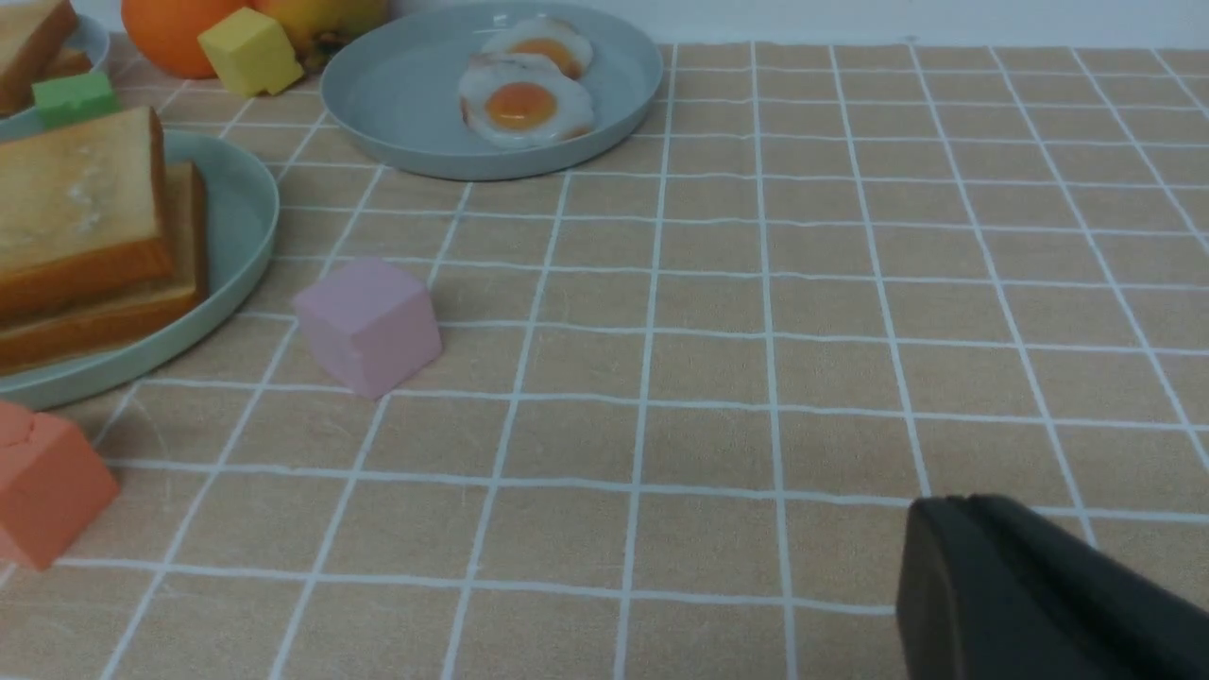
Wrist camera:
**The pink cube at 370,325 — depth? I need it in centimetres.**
Roughly 30.1 centimetres

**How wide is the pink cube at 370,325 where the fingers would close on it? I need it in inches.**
Roughly 2.0 inches

